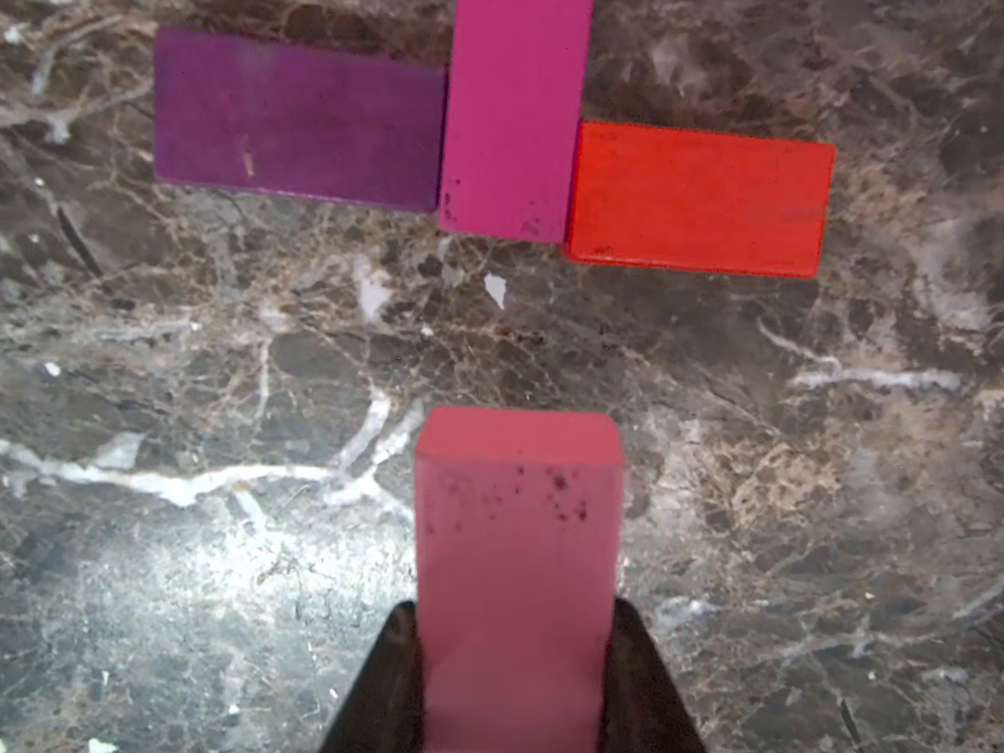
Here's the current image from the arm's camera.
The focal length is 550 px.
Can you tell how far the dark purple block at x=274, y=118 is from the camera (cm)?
Approx. 11.6 centimetres.
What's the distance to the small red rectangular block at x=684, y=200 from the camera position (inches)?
Approx. 4.9 inches.
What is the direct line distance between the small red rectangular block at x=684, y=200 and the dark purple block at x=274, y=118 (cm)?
Approx. 9.1 centimetres.
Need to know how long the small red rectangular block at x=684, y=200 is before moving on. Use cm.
Approx. 5.9 centimetres.
